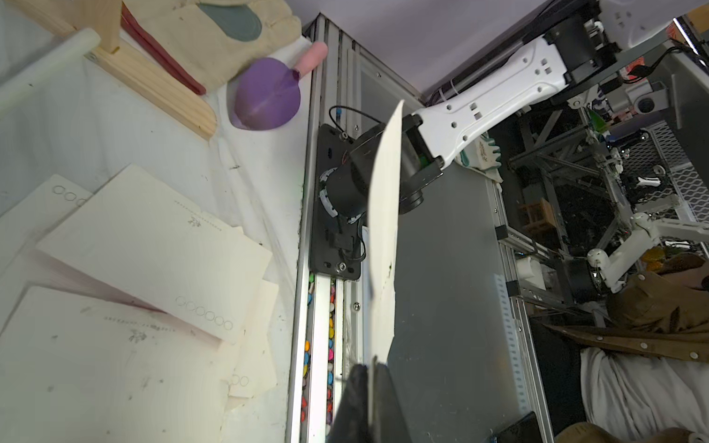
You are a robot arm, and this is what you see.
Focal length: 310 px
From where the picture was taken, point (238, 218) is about 33.1 centimeters away.
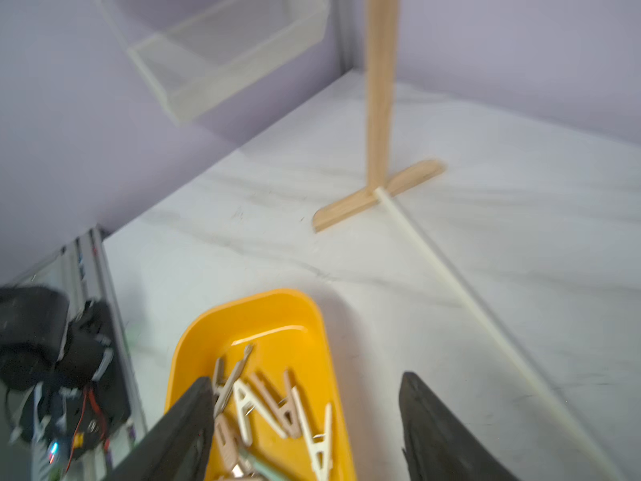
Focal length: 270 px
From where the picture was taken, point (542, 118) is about 46.6 centimeters away.
